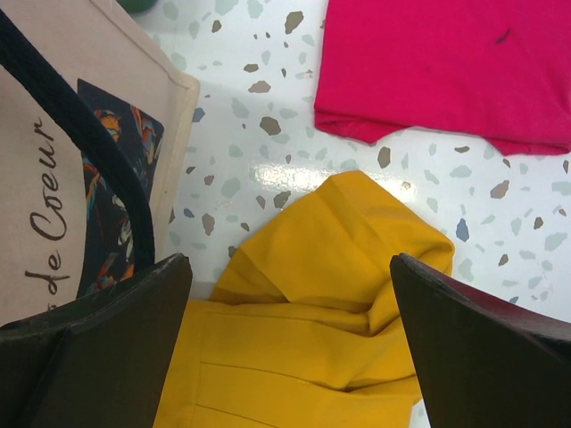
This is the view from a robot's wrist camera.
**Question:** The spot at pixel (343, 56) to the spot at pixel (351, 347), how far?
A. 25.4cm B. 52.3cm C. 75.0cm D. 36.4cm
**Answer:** A

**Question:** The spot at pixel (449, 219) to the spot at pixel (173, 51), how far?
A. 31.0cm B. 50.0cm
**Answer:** A

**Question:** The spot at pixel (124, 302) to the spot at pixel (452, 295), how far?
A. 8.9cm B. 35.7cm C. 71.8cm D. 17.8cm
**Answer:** A

